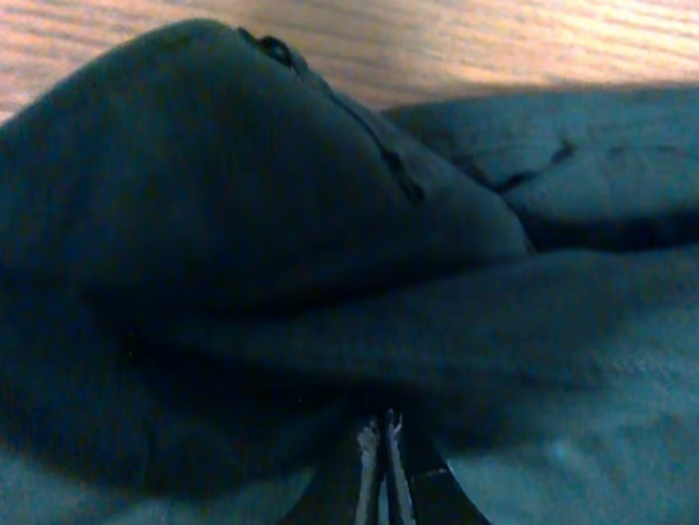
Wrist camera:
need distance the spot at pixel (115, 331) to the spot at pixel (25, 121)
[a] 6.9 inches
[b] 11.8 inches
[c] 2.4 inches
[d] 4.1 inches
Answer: c
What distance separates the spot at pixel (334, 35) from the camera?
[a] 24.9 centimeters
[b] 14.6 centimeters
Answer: b
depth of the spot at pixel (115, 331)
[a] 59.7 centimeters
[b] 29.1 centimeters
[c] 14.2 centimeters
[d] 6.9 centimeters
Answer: c
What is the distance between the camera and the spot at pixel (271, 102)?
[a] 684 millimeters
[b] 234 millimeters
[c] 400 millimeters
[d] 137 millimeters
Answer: d
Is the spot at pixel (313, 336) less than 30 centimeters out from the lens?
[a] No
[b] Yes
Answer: b
